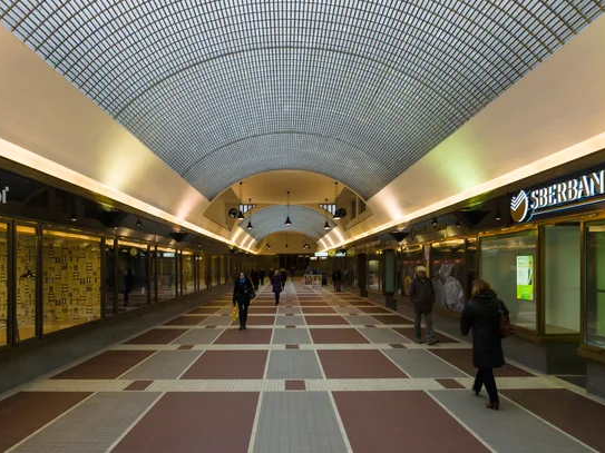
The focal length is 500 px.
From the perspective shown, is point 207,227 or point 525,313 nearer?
point 525,313

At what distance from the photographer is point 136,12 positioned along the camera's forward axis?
8.08 m

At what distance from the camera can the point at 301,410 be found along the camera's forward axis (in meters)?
5.84

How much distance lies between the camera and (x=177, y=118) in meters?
12.4

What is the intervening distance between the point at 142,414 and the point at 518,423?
420cm

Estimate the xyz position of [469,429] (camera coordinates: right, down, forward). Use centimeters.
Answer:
(175, 212, 526)

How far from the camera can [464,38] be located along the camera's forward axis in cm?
877

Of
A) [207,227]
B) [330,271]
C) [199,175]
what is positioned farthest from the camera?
[330,271]

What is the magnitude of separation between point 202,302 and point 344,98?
1239 cm

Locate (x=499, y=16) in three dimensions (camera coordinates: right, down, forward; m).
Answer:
(3.06, -3.27, 7.81)

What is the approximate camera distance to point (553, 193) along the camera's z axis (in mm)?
7511

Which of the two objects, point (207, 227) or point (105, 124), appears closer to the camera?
point (105, 124)

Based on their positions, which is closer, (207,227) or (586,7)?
(586,7)

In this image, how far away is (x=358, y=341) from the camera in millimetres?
10927

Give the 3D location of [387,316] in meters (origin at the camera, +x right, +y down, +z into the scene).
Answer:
(2.72, 2.90, 16.09)

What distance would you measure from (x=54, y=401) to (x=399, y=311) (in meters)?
12.4

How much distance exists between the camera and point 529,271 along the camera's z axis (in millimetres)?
8853

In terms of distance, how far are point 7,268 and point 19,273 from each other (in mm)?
314

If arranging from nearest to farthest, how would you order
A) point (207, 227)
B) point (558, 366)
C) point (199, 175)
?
1. point (558, 366)
2. point (199, 175)
3. point (207, 227)

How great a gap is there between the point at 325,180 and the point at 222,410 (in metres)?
21.5

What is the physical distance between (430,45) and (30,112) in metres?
6.98

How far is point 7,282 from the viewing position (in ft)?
22.6

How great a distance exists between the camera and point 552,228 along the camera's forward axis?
8.39 meters
